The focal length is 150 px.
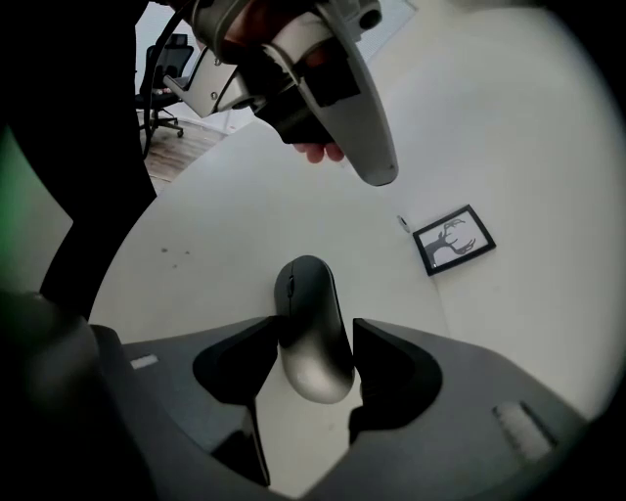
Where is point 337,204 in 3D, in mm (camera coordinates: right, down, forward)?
(46, -84, 276)

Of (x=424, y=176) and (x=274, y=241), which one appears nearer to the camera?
(x=274, y=241)

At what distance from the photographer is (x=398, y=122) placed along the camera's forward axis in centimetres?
72.1

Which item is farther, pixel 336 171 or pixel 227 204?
pixel 336 171

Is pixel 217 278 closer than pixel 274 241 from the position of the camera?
Yes

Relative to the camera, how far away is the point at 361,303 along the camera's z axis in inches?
7.36

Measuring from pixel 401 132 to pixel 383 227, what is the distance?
0.815 metres

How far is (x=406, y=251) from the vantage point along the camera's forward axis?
356mm

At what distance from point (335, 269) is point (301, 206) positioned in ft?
0.340

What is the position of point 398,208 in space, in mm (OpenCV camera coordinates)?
(320, -150, 506)

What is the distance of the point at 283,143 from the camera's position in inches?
11.89

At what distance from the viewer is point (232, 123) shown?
1770 mm

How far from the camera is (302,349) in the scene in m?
0.082

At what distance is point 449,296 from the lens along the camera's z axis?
0.326 metres

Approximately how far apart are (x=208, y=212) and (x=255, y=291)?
3.76 inches

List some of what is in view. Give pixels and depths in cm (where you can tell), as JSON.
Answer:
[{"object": "dark grey computer mouse", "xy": [307, 294], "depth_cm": 9.3}, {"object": "office chair", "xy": [161, 69]}]

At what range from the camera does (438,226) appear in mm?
389

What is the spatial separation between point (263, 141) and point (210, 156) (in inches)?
5.37
